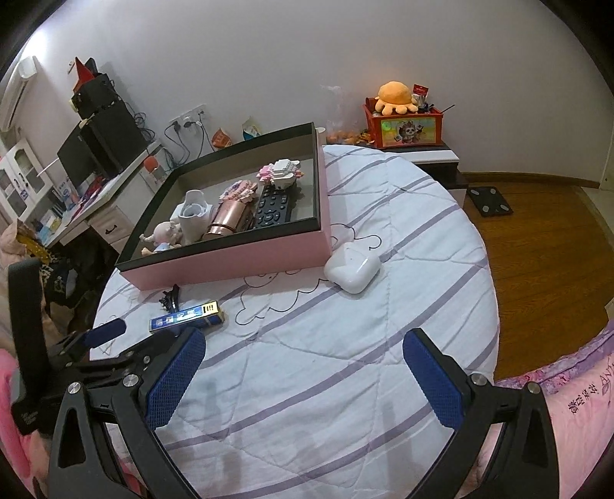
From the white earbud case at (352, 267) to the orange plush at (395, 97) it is 0.929 metres.
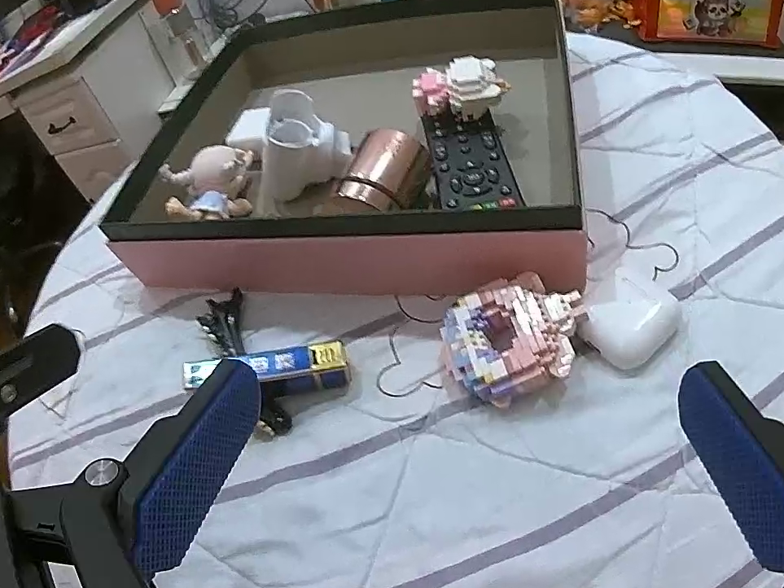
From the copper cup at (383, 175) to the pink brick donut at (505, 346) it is 0.106 metres.
